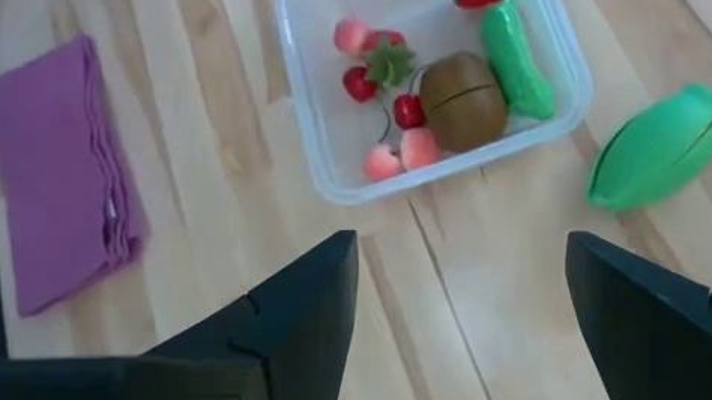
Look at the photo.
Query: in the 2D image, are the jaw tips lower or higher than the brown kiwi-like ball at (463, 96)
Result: Lower
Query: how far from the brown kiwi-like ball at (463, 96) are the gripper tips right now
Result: Approximately 19.8 cm
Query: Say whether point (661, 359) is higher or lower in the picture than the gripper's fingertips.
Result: Lower
